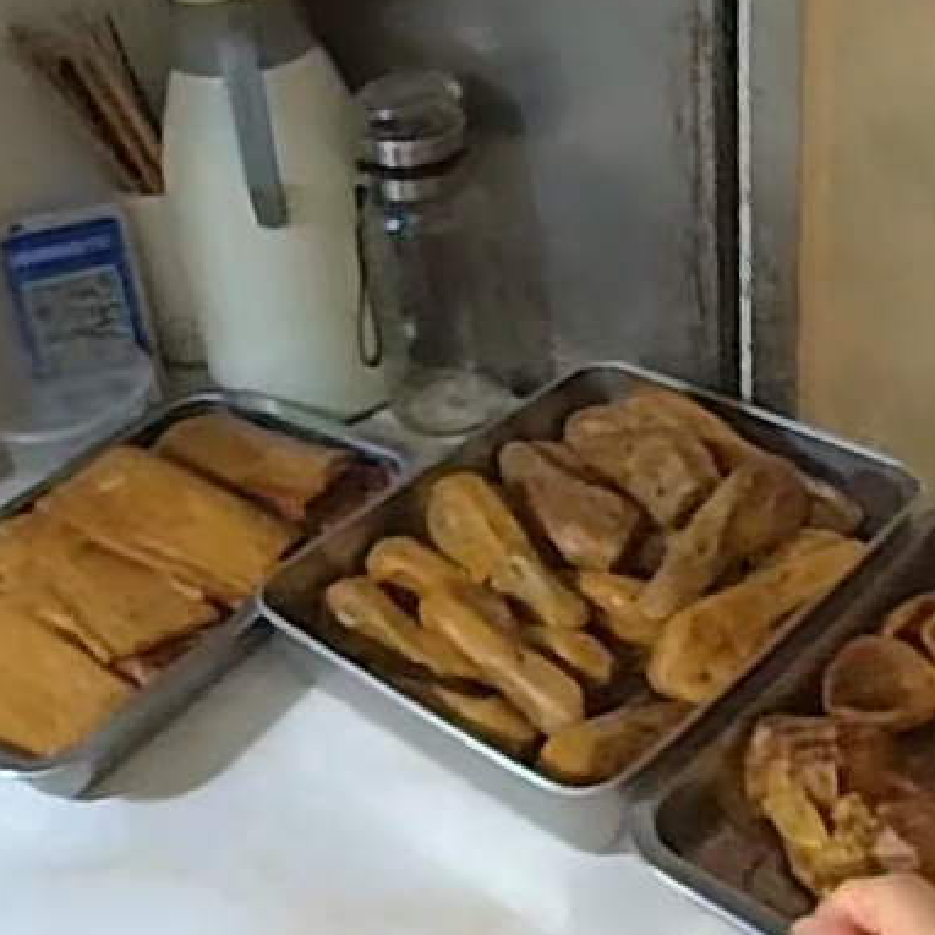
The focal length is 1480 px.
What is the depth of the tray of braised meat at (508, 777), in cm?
80.1
